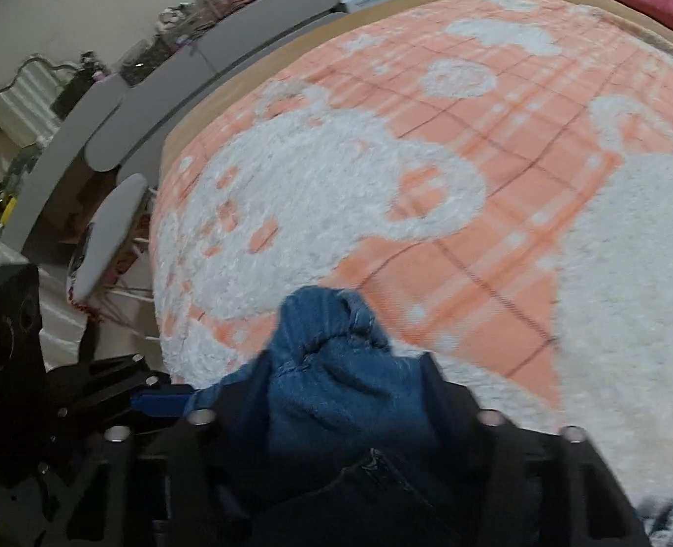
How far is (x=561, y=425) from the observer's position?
0.08 m

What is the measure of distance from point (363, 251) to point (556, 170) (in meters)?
0.12

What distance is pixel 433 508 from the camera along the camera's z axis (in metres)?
0.06

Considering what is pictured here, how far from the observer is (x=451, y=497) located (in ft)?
0.20

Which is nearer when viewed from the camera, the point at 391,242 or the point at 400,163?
the point at 391,242

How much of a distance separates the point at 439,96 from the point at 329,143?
0.09 meters

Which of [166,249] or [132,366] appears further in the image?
[166,249]

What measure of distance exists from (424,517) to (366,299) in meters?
0.10

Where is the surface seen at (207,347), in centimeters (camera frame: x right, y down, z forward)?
(-7.9, 4.4, 16.7)

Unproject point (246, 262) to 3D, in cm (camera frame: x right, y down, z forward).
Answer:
(-5.6, -0.7, 18.3)

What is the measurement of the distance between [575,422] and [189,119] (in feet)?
2.00

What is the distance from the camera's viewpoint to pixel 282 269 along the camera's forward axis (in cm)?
16.8

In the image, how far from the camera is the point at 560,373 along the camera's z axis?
0.296 ft

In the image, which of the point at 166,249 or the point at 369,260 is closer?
the point at 369,260

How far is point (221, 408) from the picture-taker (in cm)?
8.0

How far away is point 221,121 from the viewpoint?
1.012 feet

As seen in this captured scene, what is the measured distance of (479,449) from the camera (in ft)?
0.21
